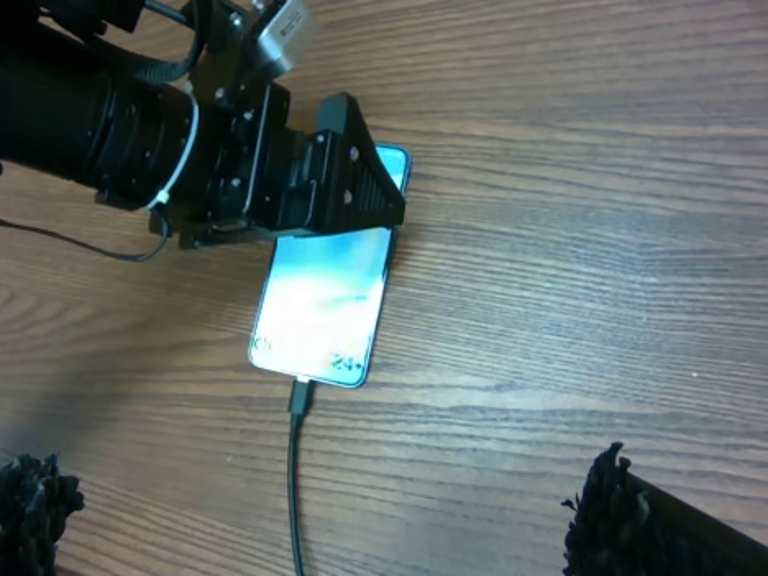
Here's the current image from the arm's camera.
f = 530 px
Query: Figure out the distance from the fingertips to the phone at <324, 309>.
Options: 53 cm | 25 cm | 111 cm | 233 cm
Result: 25 cm
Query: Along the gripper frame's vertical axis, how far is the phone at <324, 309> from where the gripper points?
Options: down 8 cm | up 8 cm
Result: down 8 cm
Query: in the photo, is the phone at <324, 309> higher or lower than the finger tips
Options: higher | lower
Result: higher
